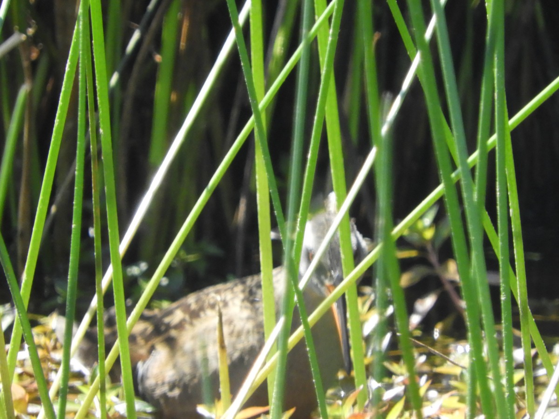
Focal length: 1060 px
**Question:** Depth to the blade of grass near (44, 198), please.
**Answer:** 60.9 centimeters

**Question:** From where this photo was taken, how far away is pixel (248, 356)?
**Answer:** 84.2 centimeters

**Question:** What's the depth to pixel (149, 344)?
**Answer:** 90.5 centimeters

**Question:** What's the 3D distance pixel (323, 340) to the blade of grass near (44, 198)?
**Answer:** 34.1 centimeters

**Question:** Any idea how far pixel (149, 344) is from pixel (248, 319)?
**Answer:** 9.1 centimeters

**Question:** How far away from the viewer does pixel (323, 340) sit?
**Answer:** 88.0 centimeters

